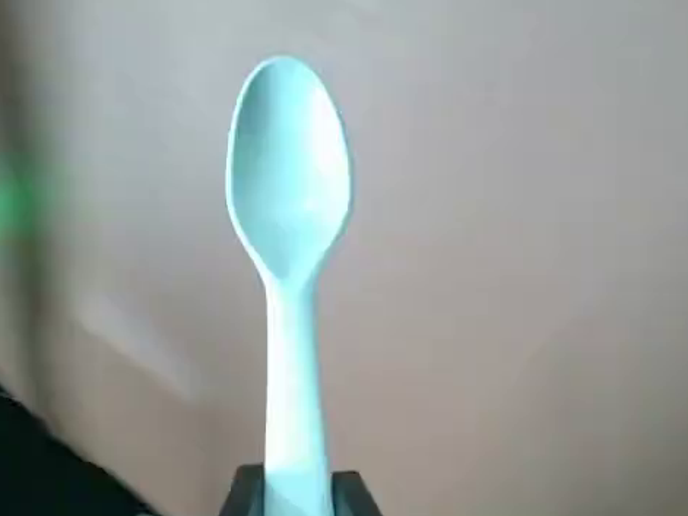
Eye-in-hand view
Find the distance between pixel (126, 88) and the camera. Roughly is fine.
About 42 cm from the camera.
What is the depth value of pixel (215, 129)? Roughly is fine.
Around 39 cm.
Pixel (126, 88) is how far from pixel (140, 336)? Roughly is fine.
Straight line: 26 cm.
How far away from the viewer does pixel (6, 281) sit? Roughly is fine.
Depth: 69 cm.
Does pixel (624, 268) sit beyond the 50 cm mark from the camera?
no
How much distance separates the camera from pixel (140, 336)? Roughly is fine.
Maybe 57 cm.
